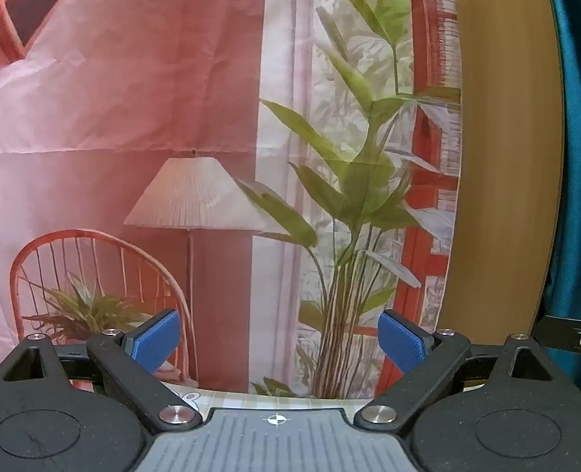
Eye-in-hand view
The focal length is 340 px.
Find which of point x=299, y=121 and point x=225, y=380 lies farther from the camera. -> point x=225, y=380
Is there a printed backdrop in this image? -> yep
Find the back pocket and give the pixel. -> not in view
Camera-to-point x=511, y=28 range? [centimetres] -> 61.4 centimetres
